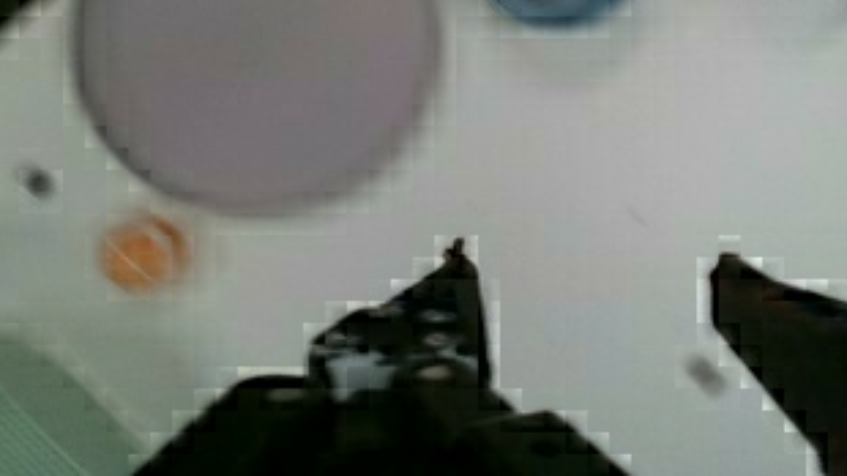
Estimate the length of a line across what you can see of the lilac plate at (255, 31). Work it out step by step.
True size ≈ 23.8 cm
Edges: (75, 34), (438, 34)
Size in pixels = 438 - 75 = 363 px
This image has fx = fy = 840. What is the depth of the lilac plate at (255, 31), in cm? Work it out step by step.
Depth = focal length * true size / size in pixels = 840 * 23.8 / 363 = 55.1 cm
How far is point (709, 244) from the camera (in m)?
0.56
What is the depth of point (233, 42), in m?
0.55
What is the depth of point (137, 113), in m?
0.55
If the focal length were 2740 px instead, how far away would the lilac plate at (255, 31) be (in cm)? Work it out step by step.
Depth = focal length * true size / size in pixels = 2740 * 23.8 / 363 = 179.6 cm
